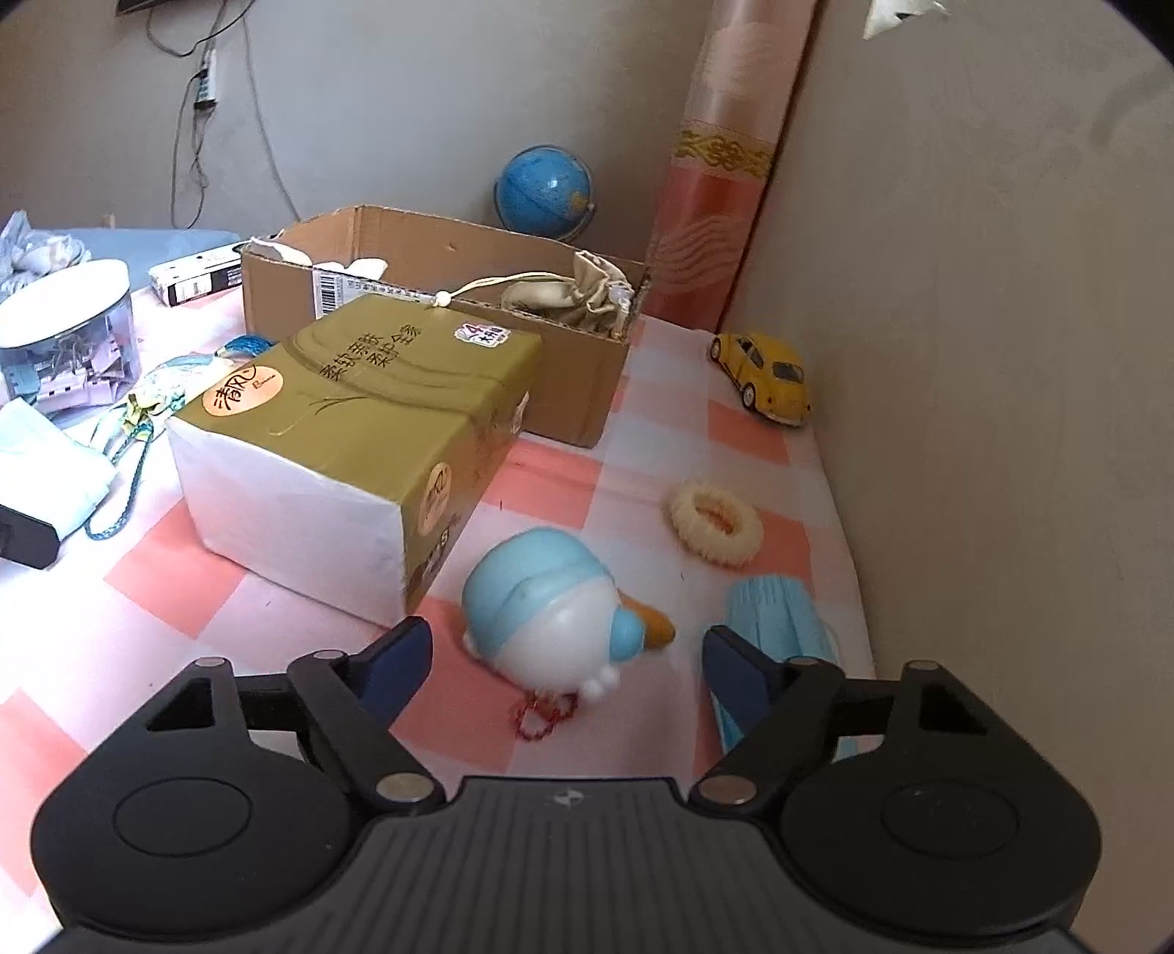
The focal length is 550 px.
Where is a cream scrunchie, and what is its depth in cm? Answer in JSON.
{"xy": [711, 521], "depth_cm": 24.5}
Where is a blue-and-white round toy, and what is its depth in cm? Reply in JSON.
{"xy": [548, 621], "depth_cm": 14.5}
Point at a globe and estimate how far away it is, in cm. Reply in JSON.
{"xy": [544, 187], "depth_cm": 93.3}
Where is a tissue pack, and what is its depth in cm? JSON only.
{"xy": [336, 465], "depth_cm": 14.2}
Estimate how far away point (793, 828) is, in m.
0.048
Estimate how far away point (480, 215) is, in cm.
116.4
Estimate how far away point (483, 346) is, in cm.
21.2
